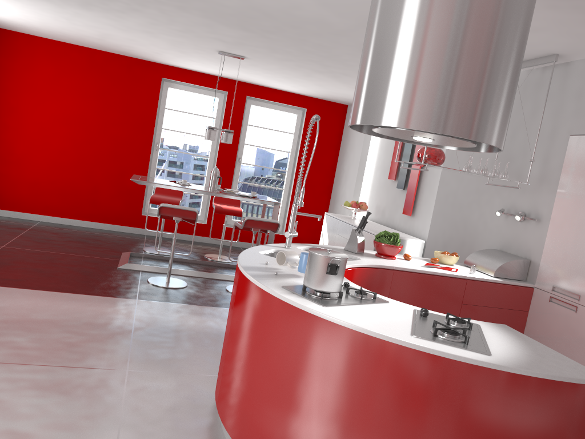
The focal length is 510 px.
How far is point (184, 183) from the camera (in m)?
6.26
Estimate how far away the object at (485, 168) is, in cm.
393.8
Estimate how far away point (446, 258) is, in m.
4.12
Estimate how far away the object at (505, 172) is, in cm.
398.1
